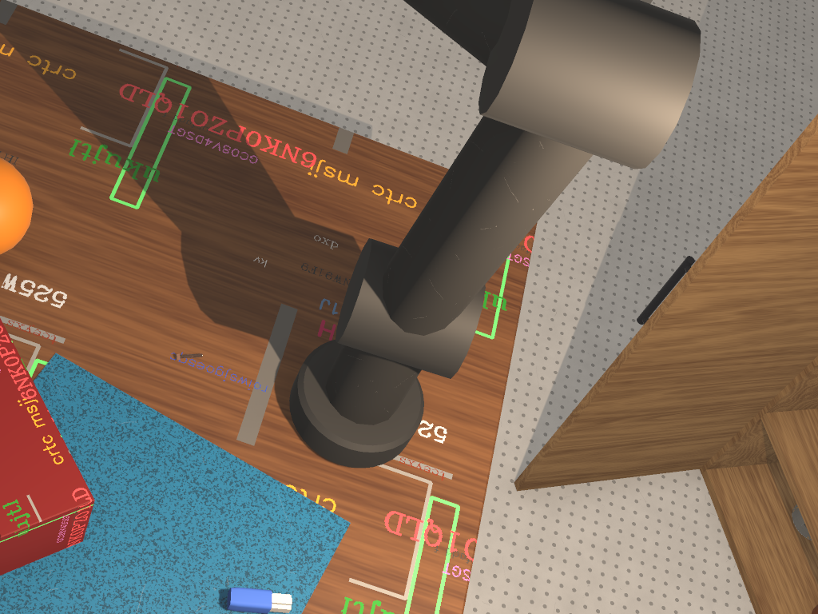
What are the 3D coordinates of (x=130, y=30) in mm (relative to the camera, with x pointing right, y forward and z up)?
(-453, 2228, 449)

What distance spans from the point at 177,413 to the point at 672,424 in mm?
1001

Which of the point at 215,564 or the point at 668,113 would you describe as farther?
the point at 215,564

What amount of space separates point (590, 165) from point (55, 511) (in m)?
1.62

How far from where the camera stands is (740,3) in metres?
2.79

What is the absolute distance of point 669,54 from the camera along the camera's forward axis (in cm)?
66.6

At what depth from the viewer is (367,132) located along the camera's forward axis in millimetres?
2268

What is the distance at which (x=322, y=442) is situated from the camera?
1071mm

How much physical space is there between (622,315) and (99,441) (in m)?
1.32

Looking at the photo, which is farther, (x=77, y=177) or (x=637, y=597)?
(x=637, y=597)

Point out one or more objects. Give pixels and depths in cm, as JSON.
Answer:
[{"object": "plug", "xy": [257, 600], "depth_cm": 98.9}]

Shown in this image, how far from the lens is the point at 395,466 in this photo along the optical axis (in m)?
1.10

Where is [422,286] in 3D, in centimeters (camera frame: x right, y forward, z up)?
(0.9, 90.0, 1.3)

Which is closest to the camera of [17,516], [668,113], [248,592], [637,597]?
[668,113]

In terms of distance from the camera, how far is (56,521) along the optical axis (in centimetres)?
92.8

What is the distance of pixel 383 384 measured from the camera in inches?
40.47

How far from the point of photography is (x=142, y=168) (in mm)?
1193

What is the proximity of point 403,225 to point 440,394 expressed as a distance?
17.7 centimetres
